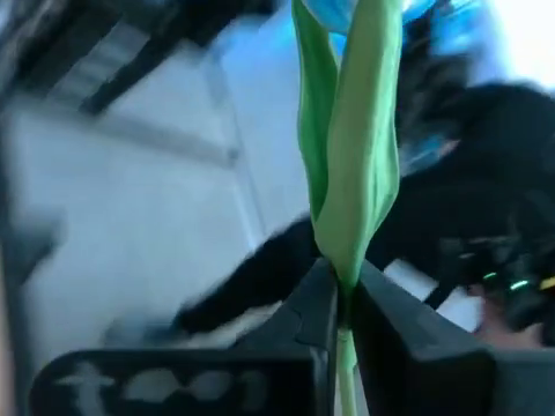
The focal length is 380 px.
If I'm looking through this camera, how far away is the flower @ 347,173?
Close to 9.4 centimetres.
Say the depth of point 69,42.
Around 47.6 centimetres.
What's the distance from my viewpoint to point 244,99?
The camera is 251.1 centimetres from point 244,99.
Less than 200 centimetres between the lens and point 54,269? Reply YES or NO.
YES
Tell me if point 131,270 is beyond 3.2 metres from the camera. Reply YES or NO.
NO
